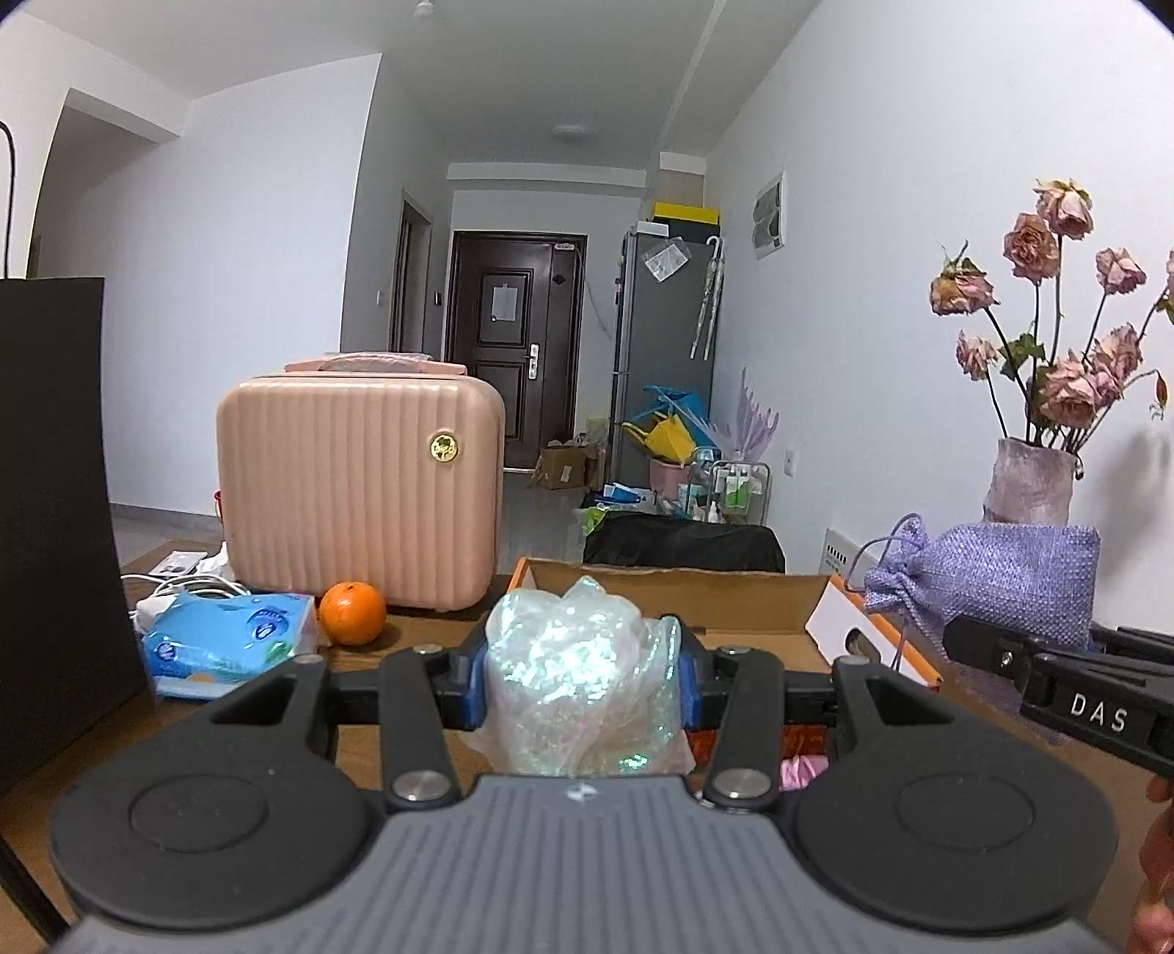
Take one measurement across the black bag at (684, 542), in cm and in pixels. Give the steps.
Actual size ≈ 47.4 cm
Edges: (587, 538), (779, 546)
Size in pixels = √((779 - 587)² + (546 - 538)²) = 192 px
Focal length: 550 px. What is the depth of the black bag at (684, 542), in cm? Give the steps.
Depth = focal length · actual size / size in pixels = 550 · 47.4 / 192 = 135.8 cm
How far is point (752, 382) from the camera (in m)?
2.395
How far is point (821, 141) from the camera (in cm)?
155.8
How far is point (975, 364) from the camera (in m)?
0.578
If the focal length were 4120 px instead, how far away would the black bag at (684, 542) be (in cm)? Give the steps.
Depth = focal length · actual size / size in pixels = 4120 · 47.4 / 192 = 1017.1 cm
